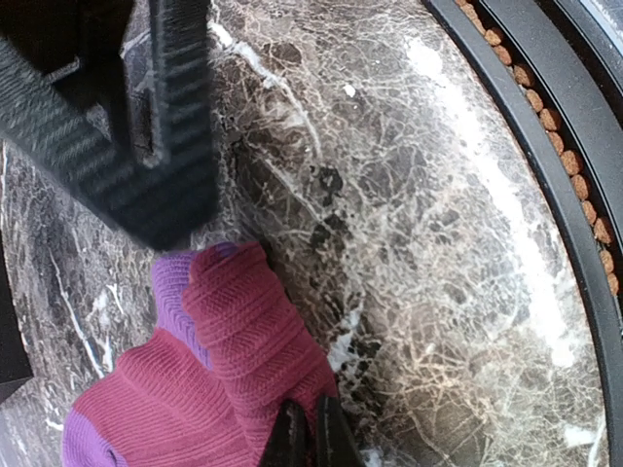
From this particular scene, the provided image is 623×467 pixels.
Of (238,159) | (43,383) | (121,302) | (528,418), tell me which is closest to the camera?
(528,418)

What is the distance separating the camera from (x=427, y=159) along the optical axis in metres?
0.097

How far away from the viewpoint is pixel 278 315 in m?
0.090

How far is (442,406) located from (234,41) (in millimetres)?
161

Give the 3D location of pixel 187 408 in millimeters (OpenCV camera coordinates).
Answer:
(-44, 65, 109)

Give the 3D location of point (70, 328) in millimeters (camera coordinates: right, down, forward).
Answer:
(-140, 56, 162)

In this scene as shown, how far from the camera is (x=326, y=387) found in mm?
90

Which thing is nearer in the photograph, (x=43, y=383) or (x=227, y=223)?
(x=227, y=223)

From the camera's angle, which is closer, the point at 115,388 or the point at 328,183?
the point at 328,183

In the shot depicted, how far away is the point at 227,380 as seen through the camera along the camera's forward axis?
85 mm

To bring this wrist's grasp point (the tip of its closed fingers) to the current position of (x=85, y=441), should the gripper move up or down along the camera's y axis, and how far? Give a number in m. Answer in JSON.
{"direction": "down", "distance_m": 0.062}

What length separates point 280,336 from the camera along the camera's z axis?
87 mm

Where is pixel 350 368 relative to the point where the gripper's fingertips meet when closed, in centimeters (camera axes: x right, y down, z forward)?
(1.3, -1.1, 1.0)

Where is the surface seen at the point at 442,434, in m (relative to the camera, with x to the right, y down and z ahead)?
(0.046, 0.065, 0.090)

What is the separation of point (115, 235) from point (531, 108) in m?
0.181

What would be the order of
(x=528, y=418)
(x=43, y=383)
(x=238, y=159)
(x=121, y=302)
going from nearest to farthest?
(x=528, y=418), (x=238, y=159), (x=121, y=302), (x=43, y=383)

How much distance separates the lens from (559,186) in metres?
0.081

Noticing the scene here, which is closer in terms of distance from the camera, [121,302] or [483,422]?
[483,422]

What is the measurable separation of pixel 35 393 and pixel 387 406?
270 mm

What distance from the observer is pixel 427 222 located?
0.096 meters

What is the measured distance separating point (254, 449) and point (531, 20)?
6.81 inches

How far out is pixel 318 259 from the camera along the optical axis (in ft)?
0.356

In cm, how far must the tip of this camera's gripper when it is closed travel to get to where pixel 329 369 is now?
1.5

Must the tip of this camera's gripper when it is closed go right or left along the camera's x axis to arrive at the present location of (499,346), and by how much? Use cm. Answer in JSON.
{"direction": "right", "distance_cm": 5.7}

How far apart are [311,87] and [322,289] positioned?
71 mm

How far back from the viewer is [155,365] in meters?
0.113

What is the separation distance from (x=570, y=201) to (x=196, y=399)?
0.143 meters
